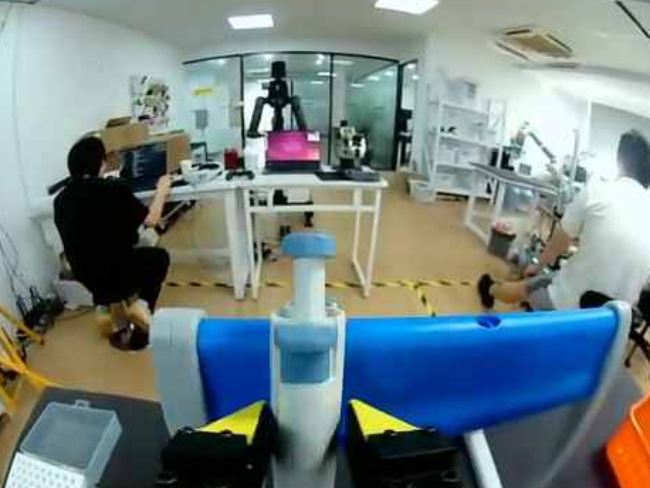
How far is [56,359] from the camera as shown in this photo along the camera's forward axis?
1.152 meters

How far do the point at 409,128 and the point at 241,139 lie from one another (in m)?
3.025

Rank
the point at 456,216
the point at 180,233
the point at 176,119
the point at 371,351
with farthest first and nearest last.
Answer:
1. the point at 176,119
2. the point at 456,216
3. the point at 180,233
4. the point at 371,351

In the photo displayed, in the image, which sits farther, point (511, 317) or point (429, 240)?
point (429, 240)

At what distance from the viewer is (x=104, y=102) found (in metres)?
2.425

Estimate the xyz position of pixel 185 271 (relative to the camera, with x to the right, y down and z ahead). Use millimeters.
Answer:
(-1057, 187, 2110)

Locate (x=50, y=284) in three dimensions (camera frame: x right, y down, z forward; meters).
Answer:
(-2.212, 0.220, 1.672)

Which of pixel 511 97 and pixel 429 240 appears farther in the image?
pixel 511 97

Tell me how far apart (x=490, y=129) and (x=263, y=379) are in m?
5.120

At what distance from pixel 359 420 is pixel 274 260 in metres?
2.259

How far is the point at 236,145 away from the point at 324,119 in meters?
1.653

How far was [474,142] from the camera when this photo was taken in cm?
400.6

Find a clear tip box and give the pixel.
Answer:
[50, 474]

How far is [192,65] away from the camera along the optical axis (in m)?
4.490

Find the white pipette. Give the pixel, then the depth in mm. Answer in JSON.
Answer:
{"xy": [305, 405], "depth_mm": 83}

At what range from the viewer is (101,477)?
203mm

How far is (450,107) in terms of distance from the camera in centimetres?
386.8

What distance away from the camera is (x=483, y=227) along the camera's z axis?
10.586 feet

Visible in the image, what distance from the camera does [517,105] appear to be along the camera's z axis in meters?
3.903
